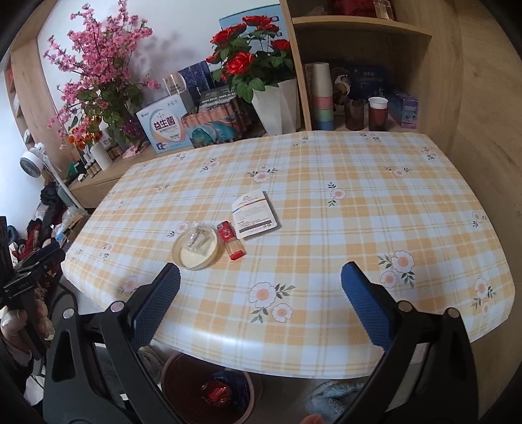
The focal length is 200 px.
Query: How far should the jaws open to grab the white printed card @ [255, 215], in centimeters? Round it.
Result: Close to 7 cm.
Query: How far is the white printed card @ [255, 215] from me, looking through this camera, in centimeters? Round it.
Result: It's roughly 36 cm from the lens.
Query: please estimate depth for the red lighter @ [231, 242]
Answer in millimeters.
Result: Somewhere near 337 mm.
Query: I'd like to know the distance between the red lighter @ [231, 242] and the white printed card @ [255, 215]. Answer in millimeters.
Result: approx 64 mm
